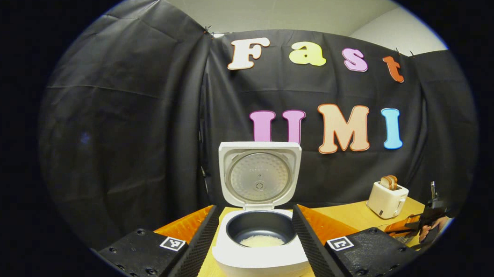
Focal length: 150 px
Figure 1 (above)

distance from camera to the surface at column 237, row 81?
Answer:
approx. 85.5 cm
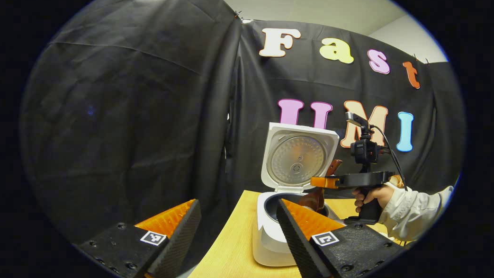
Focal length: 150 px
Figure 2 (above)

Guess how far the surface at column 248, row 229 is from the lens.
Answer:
approx. 44.4 cm
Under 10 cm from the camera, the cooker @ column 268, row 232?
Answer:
no
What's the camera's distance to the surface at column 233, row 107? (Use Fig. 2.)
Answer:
approx. 85.1 cm
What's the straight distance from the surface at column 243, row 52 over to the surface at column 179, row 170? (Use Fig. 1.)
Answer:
approx. 91.2 cm
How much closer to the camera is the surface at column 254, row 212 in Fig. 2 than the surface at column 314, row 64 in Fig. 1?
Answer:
15.6 cm
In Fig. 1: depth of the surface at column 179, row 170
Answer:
approx. 67.9 cm
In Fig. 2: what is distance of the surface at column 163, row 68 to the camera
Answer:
approx. 36.4 cm
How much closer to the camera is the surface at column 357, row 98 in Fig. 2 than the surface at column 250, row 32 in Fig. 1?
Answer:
16.4 cm
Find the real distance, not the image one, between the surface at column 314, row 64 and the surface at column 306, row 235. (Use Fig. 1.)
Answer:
approx. 93.7 cm
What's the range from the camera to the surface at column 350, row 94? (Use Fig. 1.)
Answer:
approx. 67.2 cm
